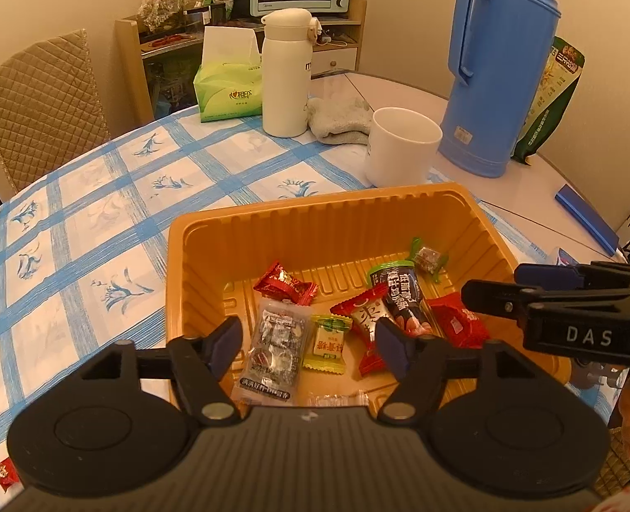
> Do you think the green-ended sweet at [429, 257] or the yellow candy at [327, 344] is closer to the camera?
the yellow candy
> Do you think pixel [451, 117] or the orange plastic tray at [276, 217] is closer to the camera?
the orange plastic tray at [276, 217]
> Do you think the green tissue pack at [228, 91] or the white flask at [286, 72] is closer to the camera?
the white flask
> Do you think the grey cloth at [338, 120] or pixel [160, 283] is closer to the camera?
pixel [160, 283]
